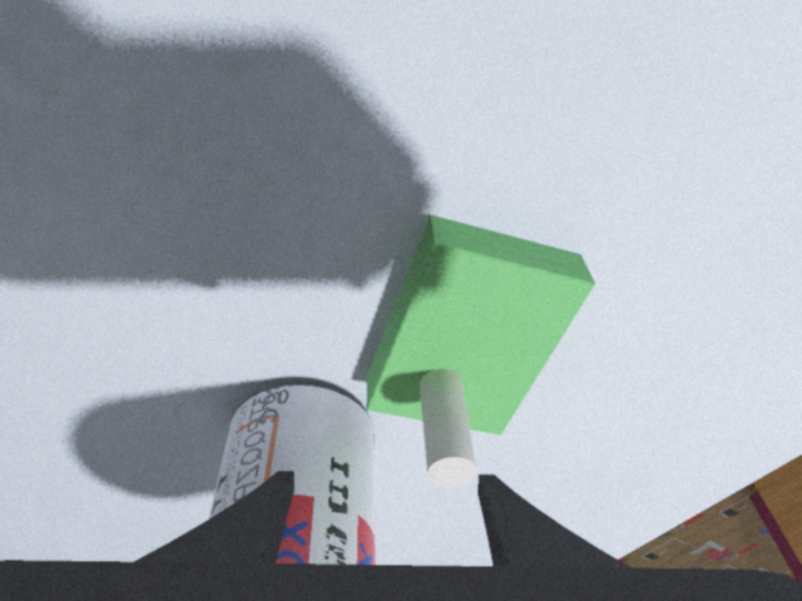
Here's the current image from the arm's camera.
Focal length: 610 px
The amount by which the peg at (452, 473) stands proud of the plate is 0.03 m.
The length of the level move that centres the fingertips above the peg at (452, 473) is 0.04 m.
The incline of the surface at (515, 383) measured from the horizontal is 0 degrees.
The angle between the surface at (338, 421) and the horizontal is 90 degrees.
